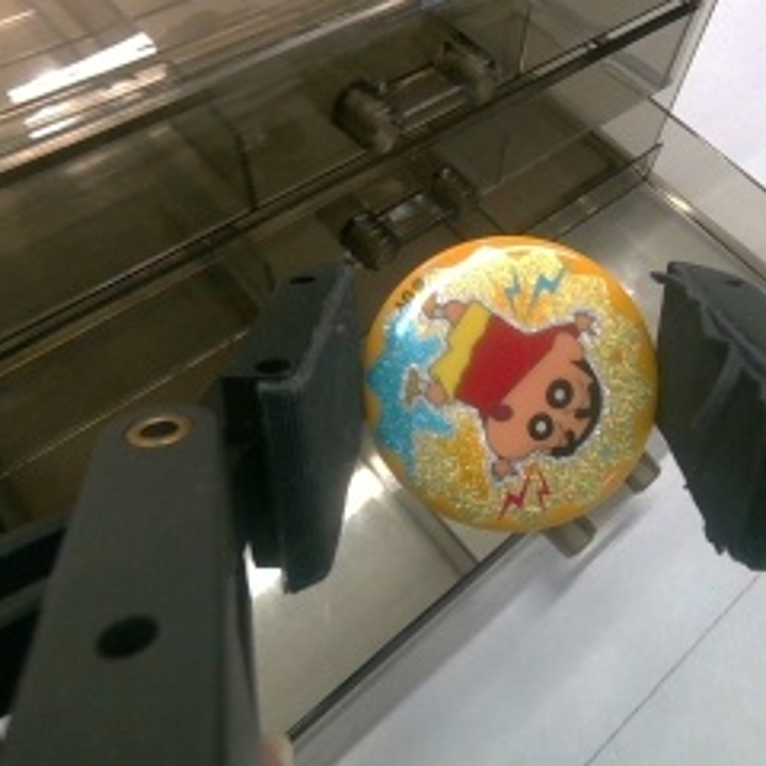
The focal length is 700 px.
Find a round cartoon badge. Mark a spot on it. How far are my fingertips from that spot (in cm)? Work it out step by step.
Where the fingertips would meet: at (493, 353), depth ≈ 10.8 cm
Round cartoon badge: at (505, 352), depth ≈ 9.3 cm
Forward = object depth - fingertip depth = 9.3 - 10.8 = -1.5 cm
Right of the fingertips ≈ 0.1 cm
Down from the fingertips ≈ 0.0 cm
Distance = √(forward² + right² + down²) = √((-1.5)² + 0.1² + 0.0²) = 1.5 cm
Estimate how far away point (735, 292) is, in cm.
9.9
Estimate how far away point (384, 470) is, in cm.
18.4
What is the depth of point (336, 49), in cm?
12.1
